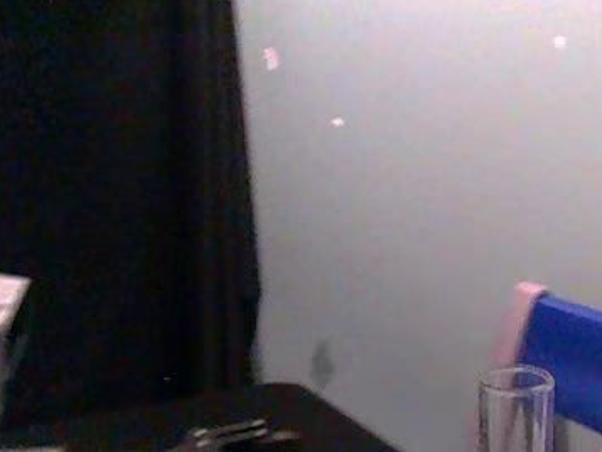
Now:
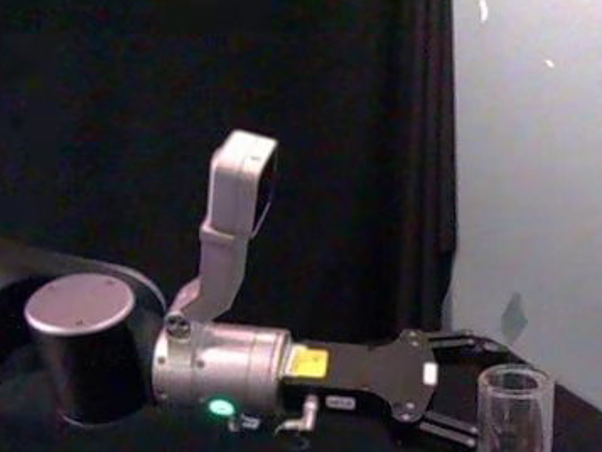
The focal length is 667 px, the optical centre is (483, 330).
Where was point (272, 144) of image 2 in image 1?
[19, 284]
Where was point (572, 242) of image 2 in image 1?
[370, 296]
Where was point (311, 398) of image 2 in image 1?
out of view
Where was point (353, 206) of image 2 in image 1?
[144, 257]
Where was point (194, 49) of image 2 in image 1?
out of view
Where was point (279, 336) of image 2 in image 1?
out of view
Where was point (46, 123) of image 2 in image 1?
out of view
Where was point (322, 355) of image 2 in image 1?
out of view
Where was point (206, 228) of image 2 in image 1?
out of view
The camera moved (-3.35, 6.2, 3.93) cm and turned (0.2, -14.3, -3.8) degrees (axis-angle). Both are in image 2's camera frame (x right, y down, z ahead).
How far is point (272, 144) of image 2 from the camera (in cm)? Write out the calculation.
Match in image 1: (19, 284)
Lens distortion: small
Without the rotation = (19, 284) rotated by (-0.2, 14.3, 3.8) degrees = (237, 270)
Shift in y = 270 − 144 = 126 px
Pixels from centre = 270 − 330 = -60 px
Depth = (focal length × move down − pixels from centre × move ahead) / shift = (667 × 6.2 − (-60) × 3.93) / 126 = (4135.4 − (-235.8)) / 126 = 4371.2 / 126 = 34.7 cm
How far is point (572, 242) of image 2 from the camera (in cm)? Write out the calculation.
Match in image 1: (370, 296)
Lens distortion: small
Without the rotation = (370, 296) rotated by (-0.2, 14.3, 3.8) degrees = (540, 297)
Shift in y = 297 − 242 = 55 px
Pixels from centre = 297 − 330 = -33 px
Depth = (focal length × move down − pixels from centre × move ahead) / shift = (667 × 6.2 − (-33) × 3.93) / 55 = (4135.4 − (-129.69)) / 55 = 4265.09 / 55 = 77.5 cm
